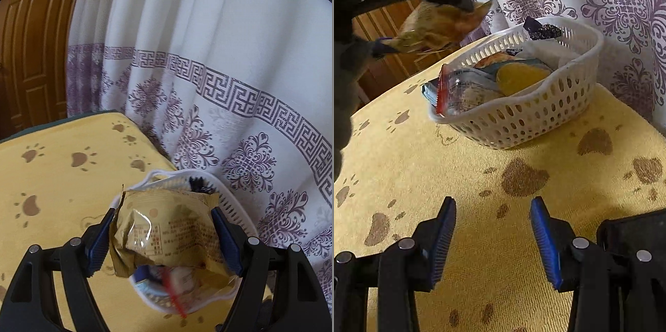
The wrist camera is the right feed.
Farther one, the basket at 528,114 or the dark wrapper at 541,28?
the dark wrapper
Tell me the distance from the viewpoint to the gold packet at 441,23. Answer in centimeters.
about 13.5 centimeters
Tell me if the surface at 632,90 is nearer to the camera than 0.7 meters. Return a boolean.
true
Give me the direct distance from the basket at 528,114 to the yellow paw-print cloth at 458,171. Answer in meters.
about 0.098 meters
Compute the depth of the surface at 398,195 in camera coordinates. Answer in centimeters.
about 23.1 centimeters
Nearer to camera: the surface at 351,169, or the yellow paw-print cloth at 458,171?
the yellow paw-print cloth at 458,171
